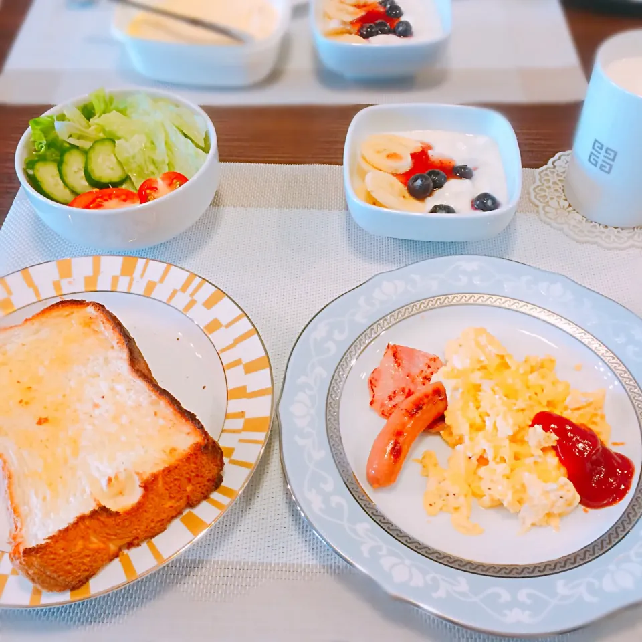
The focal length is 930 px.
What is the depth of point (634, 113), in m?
0.53
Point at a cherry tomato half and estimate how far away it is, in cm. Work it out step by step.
Position in the image: (112, 198)
Edge pixels: (74, 200), (138, 196)
Size in the image = sqrt((138 - 74)**2 + (200 - 196)**2) = 64 px
Physical size ~ 3.9 cm
Distance = focal length * physical size / size in the image = 930 * 3.9 / 64 = 56.7 cm
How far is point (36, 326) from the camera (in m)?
0.52
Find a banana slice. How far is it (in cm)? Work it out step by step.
Position in the image: (389, 152)
Edge pixels: (361, 149), (418, 150)
Size in the image = sqrt((418 - 361)**2 + (150 - 149)**2) = 57 px
Physical size ~ 3.7 cm
Distance = focal length * physical size / size in the image = 930 * 3.7 / 57 = 60.4 cm
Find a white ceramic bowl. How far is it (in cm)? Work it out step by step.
Position in the image: (136, 216)
Edge pixels: (35, 210), (216, 188)
Size in the image = sqrt((216 - 35)**2 + (210 - 188)**2) = 182 px
Physical size ~ 10.9 cm
Distance = focal length * physical size / size in the image = 930 * 10.9 / 182 = 55.7 cm
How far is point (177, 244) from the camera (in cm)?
59.8
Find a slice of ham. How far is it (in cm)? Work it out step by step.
Position in the image: (400, 376)
Edge pixels: (370, 405), (428, 352)
Size in the image = sqrt((428 - 370)**2 + (405 - 352)**2) = 79 px
Physical size ~ 4.3 cm
Distance = focal length * physical size / size in the image = 930 * 4.3 / 79 = 50.6 cm
